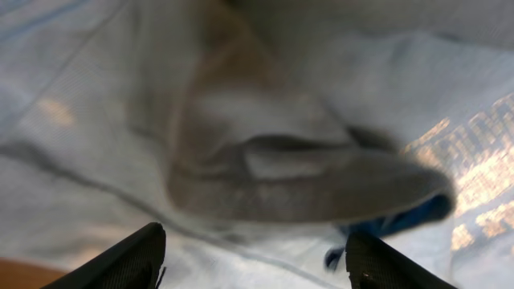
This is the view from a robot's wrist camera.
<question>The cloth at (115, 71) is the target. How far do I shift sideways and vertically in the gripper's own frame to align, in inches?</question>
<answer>Shift 2.0in left and 2.2in up.</answer>
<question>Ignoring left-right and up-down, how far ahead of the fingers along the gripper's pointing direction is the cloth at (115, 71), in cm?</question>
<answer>Still 2.3cm.</answer>
